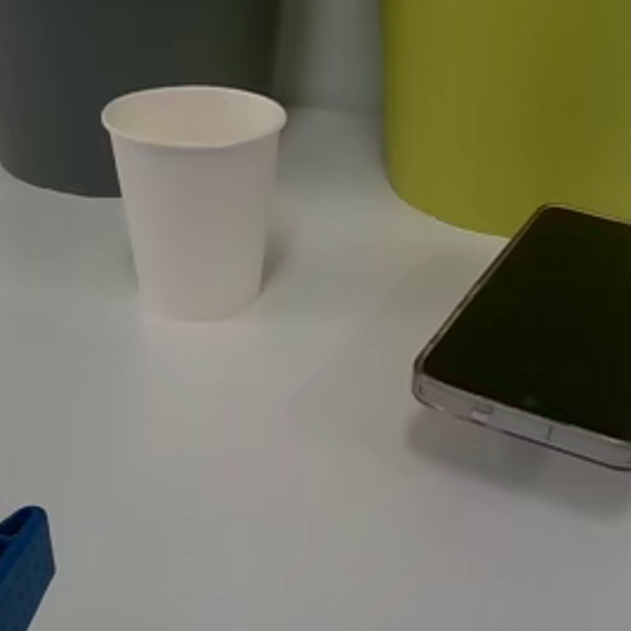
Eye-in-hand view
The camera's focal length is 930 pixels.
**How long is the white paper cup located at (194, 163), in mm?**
Lengthwise, the white paper cup located at (194, 163) comes in at around 99 millimeters.

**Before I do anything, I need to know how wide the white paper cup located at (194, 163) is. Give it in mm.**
To fit around the white paper cup located at (194, 163), the fingers should spread 60 millimeters.

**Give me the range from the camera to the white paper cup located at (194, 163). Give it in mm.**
By my estimate, the white paper cup located at (194, 163) is 344 millimeters from the camera.

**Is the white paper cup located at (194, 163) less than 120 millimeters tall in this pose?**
Yes

